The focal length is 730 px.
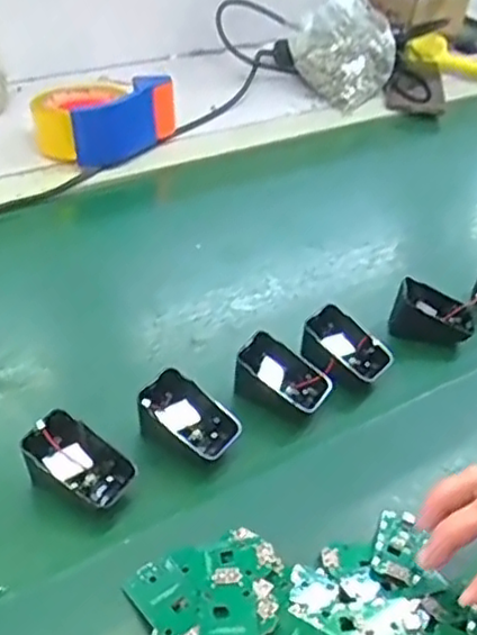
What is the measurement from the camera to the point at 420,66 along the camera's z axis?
116.7 centimetres

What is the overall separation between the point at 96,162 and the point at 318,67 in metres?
0.385

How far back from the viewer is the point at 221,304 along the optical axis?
651 mm

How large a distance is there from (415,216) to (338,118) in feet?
0.573

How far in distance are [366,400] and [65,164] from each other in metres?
0.433

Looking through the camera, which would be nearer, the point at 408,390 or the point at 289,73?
the point at 408,390

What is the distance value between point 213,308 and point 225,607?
31.4 cm

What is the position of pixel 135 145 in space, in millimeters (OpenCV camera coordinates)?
(-114, -186, 824)

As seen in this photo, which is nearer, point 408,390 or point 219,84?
point 408,390

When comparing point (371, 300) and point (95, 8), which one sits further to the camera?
point (95, 8)

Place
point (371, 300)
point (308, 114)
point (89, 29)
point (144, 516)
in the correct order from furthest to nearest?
point (89, 29)
point (308, 114)
point (371, 300)
point (144, 516)

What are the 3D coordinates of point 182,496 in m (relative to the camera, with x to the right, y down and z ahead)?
(-0.037, 0.121, 0.481)

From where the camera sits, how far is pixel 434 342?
0.620m

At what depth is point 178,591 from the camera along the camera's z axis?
395 millimetres

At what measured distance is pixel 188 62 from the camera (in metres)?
1.075

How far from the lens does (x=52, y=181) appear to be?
2.549 ft

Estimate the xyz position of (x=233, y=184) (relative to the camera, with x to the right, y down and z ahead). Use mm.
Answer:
(-7, -152, 872)

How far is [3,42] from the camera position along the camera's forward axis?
1.265 metres

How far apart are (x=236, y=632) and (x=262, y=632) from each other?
0.014 m

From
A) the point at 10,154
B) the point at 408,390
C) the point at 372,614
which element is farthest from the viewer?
the point at 10,154

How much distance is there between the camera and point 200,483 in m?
0.494

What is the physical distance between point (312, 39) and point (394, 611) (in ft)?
2.775

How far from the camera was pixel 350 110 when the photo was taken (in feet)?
3.323
